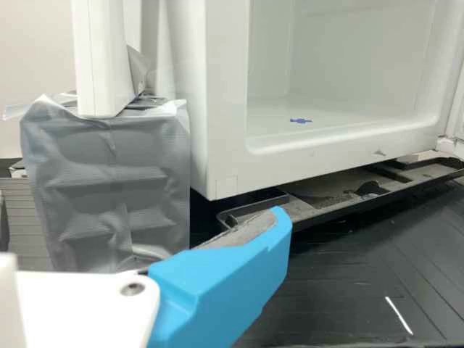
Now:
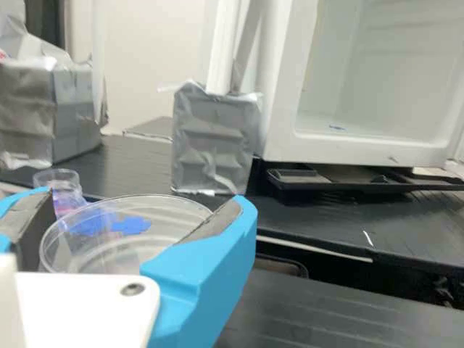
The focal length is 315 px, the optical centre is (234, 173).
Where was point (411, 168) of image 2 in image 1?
[397, 156]
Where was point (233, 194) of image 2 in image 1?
hidden
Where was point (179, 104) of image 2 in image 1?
[32, 144]
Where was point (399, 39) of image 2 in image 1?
out of view
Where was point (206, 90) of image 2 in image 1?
[79, 113]
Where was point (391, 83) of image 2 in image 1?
[352, 48]
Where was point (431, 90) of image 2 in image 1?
[406, 52]
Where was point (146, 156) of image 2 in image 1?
[33, 212]
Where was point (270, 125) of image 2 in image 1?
[209, 147]
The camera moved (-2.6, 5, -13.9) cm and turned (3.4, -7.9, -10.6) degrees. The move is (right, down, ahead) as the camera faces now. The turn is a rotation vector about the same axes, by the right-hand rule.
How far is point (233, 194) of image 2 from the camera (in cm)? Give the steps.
Match in image 1: hidden, so can't triangulate
Depth ≈ 37.5 cm
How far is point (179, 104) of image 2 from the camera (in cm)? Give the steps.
Match in image 1: (32, 144)
Lens distortion: small
With the camera's turn undone = (32, 144) rotated by (-3.4, 7.9, 10.6) degrees = (96, 134)
Shift in x = 96 - 179 = -83 px
Pixels from centre = 96 - 234 = -138 px
Depth = (focal length * move right - pixels from centre * move ahead) / shift = (315 * (-2.6) - (-138) * (-13.9)) / (-83) = (-819 - 1918.2) / (-83) = -2737.2 / (-83) = 33.0 cm
